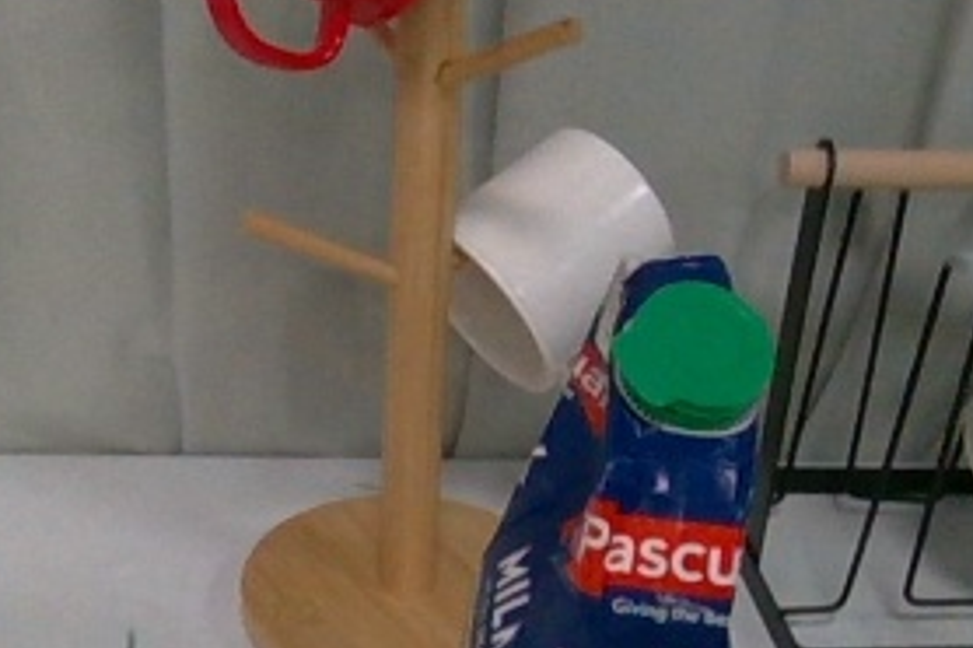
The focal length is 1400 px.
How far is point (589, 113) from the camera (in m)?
0.53
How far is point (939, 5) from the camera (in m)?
0.52
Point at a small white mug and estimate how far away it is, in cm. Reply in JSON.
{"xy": [572, 215], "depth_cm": 46.9}
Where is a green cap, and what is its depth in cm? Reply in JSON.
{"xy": [698, 355], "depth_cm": 28.6}
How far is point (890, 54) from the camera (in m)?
0.53
